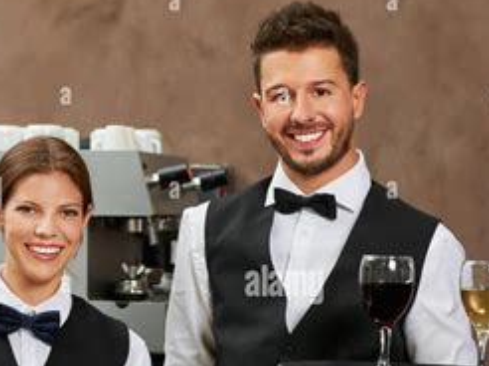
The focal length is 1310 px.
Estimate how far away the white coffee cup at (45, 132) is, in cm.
328.7
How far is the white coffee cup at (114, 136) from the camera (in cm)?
327.1
